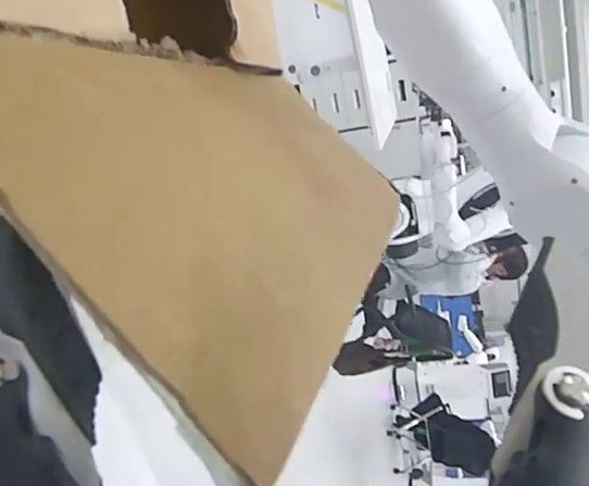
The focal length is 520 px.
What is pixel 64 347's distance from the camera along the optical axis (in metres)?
0.102

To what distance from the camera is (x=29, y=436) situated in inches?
2.93

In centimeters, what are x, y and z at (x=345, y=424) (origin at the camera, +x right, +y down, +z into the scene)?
(37.0, 131.6, 381.6)

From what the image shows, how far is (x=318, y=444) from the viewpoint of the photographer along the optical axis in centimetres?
340.0

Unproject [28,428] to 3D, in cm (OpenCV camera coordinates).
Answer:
(-3.9, 2.7, 7.6)

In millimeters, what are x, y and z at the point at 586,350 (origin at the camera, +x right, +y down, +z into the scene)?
(51, 19, 91)

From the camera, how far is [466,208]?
6.248 feet

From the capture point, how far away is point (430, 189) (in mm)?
1947

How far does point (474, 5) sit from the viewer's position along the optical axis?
451mm

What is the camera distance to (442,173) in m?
1.888

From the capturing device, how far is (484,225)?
5.944 feet

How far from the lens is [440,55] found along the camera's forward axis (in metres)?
0.465
